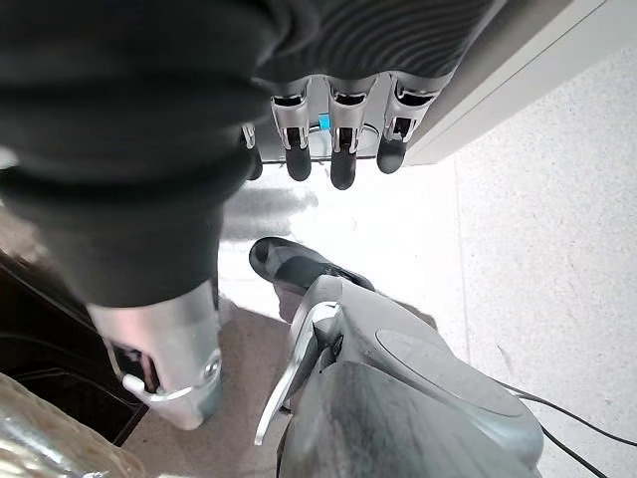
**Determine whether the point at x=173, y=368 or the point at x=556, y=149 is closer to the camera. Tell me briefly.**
The point at x=173, y=368.

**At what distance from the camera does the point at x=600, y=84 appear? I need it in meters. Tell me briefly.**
Estimated at 0.516 metres.

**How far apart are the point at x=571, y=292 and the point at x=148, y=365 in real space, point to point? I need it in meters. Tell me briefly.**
0.642 metres

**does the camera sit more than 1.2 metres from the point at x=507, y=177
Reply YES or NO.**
NO

